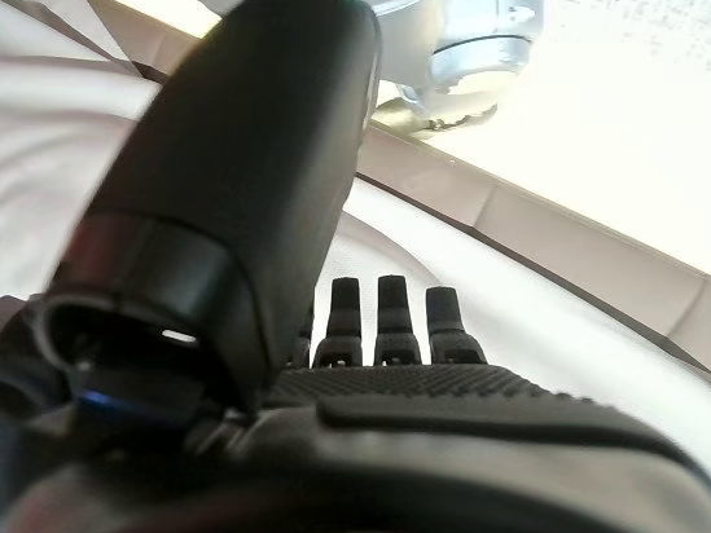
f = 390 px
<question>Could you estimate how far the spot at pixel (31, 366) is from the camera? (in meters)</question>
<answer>roughly 0.333 meters</answer>
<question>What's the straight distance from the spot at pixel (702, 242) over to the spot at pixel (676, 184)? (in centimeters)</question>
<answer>roughly 9.0 centimeters</answer>
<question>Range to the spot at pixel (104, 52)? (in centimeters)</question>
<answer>roughly 53.8 centimeters</answer>
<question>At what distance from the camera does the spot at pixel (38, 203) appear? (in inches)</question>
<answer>roughly 16.1 inches</answer>
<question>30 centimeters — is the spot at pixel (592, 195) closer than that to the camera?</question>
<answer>no</answer>
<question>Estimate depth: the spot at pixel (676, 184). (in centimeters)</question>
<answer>roughly 54.6 centimeters</answer>
